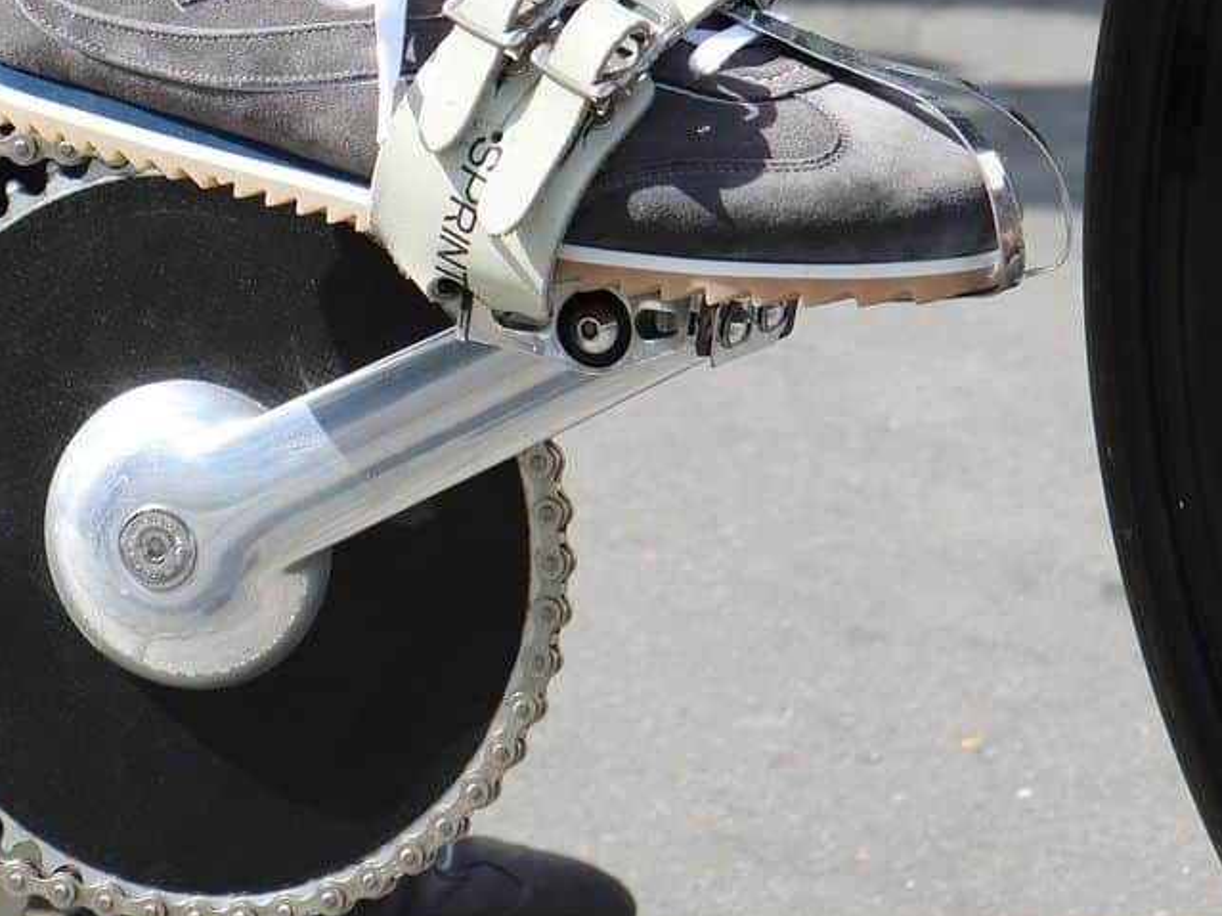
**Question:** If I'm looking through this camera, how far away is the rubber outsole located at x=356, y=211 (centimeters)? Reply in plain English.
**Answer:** In this image, the depth of the rubber outsole located at x=356, y=211 is roughly 127.1 cm.

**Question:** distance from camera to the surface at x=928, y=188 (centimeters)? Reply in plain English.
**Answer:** The distance from the camera to the surface at x=928, y=188 is 123.8 cm.

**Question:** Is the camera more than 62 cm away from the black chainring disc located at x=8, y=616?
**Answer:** Yes.

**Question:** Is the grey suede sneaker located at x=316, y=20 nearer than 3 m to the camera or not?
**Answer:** Yes.

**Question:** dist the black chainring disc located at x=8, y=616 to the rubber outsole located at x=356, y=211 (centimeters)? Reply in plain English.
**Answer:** Measured in 3D, the distance from the black chainring disc located at x=8, y=616 to the rubber outsole located at x=356, y=211 is 17.9 cm.

